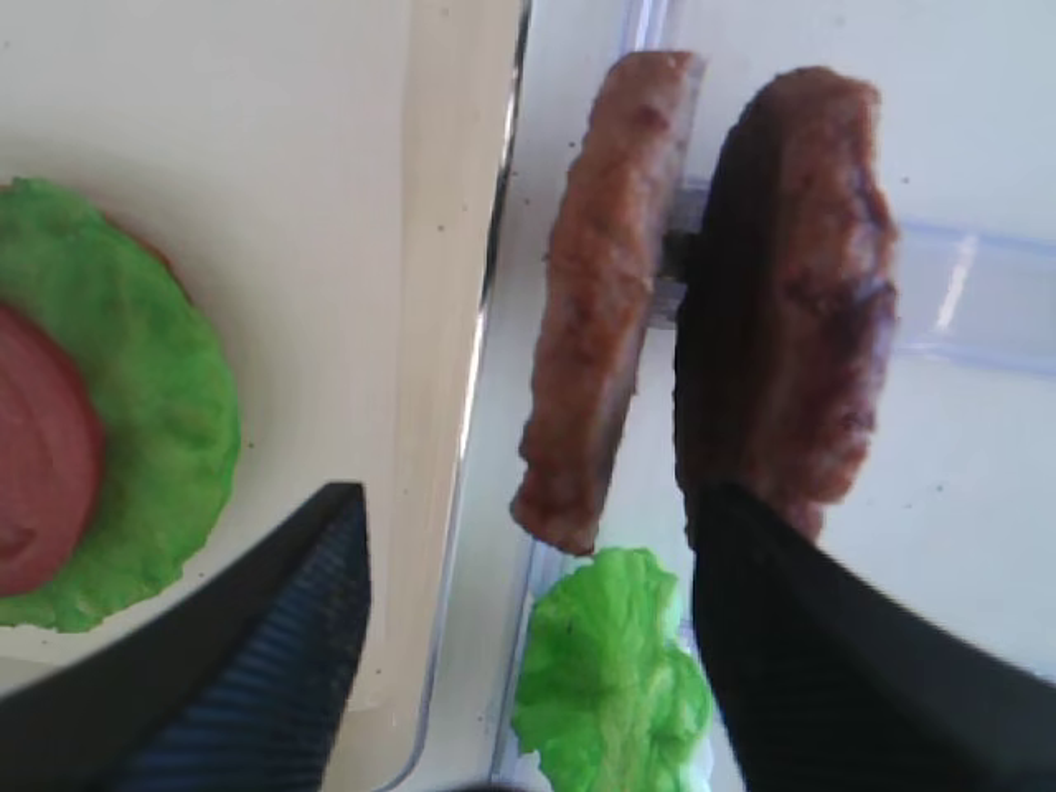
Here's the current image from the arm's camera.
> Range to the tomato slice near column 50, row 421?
19.0 centimetres.
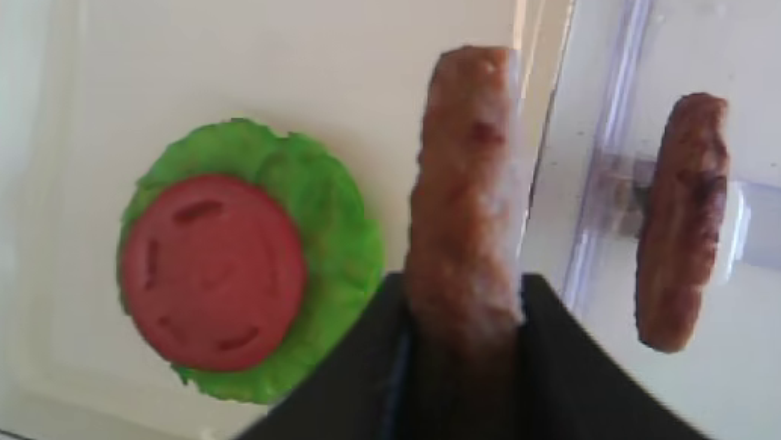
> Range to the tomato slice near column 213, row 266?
31.6 centimetres.
